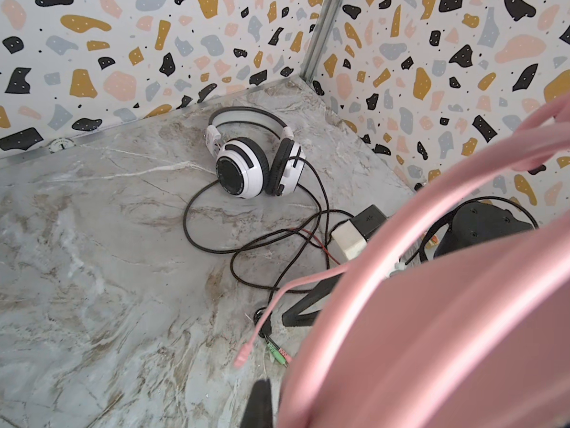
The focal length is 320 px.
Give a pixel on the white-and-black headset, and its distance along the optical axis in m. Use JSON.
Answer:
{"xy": [251, 165], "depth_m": 0.525}

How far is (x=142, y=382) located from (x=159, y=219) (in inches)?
8.91

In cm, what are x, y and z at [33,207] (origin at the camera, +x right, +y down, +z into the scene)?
(-36.9, -1.0, 47.6)

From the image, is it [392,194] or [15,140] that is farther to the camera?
[392,194]

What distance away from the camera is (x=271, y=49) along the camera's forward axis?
76.6cm

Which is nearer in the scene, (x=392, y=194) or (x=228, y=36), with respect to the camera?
(x=228, y=36)

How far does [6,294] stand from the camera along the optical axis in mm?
407

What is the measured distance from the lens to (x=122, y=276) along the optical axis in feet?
1.51

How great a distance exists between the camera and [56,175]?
51.2 centimetres

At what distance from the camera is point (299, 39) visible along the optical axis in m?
0.81

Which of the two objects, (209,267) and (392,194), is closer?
(209,267)

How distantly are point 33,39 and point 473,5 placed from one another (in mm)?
725

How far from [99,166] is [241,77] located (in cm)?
37.8

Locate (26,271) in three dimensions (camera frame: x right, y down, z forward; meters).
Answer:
(-0.342, 0.070, 0.428)

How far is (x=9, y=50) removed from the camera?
43.3 centimetres

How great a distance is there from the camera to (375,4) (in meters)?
0.72

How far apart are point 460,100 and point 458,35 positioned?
0.384ft

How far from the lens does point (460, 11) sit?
24.32 inches
